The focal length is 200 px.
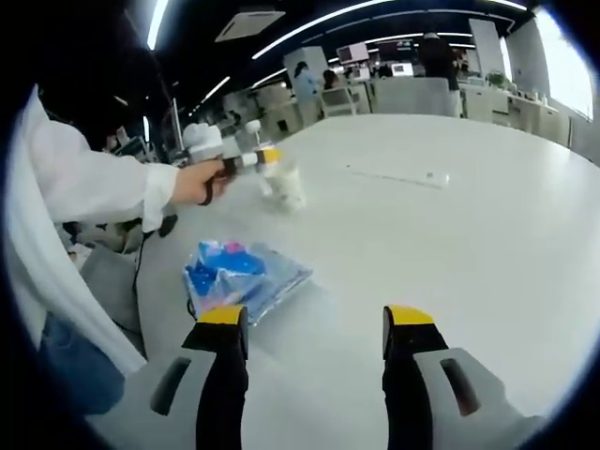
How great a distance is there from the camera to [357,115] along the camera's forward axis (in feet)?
3.067

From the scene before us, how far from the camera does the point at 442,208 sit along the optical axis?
0.875 feet

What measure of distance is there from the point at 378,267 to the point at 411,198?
15.2cm

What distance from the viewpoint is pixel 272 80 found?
397.1 cm

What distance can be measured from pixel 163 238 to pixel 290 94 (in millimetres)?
4849

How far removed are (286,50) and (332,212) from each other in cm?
522.1

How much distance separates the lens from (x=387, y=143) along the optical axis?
0.519 meters

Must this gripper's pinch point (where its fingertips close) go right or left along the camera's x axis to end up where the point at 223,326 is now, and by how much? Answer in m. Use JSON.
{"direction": "left", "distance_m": 0.054}

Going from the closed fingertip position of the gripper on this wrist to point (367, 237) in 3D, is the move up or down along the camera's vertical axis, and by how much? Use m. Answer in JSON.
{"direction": "up", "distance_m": 0.029}

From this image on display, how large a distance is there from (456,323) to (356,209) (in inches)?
9.39

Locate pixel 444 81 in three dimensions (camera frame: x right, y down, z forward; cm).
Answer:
(69.4, -71.5, 66.0)

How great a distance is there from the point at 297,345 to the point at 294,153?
618 millimetres

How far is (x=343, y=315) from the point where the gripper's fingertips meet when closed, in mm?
89

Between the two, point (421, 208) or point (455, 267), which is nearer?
point (455, 267)

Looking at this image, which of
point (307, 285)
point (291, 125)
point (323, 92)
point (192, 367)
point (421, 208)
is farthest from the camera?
point (291, 125)

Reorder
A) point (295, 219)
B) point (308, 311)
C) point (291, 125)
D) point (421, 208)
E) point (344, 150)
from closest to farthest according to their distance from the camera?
point (308, 311) < point (421, 208) < point (295, 219) < point (344, 150) < point (291, 125)

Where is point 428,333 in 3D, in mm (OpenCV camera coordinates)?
(50, 48, 62)

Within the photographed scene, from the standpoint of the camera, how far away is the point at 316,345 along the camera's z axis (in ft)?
0.580

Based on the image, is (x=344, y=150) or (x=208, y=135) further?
(x=344, y=150)

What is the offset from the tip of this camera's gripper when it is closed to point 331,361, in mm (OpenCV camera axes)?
(9, 85, 31)

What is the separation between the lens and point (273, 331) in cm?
20.2

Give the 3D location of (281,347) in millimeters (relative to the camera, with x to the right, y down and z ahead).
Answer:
(-32, 141, 184)

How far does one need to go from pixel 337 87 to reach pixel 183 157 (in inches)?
106.49

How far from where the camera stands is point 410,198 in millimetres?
310

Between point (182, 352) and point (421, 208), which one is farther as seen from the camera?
point (421, 208)

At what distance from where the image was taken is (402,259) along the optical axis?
0.227m

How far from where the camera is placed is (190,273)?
26.1 cm
